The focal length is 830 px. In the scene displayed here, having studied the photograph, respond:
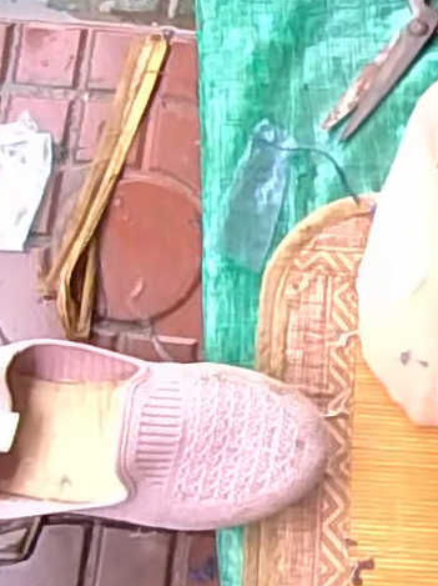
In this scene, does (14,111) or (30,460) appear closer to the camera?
(30,460)

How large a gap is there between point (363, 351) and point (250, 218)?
4.15 inches

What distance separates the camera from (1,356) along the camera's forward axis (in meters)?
0.474

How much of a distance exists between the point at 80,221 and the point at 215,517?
192 mm

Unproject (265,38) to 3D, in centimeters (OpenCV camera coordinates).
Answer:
(2.9, -16.4, 52.3)

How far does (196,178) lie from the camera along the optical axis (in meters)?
0.529

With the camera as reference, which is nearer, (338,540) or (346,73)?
(338,540)

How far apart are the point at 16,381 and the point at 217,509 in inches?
5.33

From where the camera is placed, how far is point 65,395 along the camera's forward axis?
1.610ft

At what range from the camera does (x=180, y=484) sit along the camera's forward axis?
0.453m

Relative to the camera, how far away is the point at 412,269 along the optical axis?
0.478 metres

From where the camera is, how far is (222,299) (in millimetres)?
503

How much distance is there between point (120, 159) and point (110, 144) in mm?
12

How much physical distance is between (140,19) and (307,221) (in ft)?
0.592

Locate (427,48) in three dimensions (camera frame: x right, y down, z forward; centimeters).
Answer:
(13.7, -16.0, 52.6)

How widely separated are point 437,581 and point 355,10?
1.169 feet

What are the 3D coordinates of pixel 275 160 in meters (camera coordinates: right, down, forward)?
(0.035, -0.083, 0.517)

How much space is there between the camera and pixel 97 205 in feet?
1.705

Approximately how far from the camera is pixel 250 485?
45.2cm

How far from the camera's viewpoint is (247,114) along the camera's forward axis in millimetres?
515
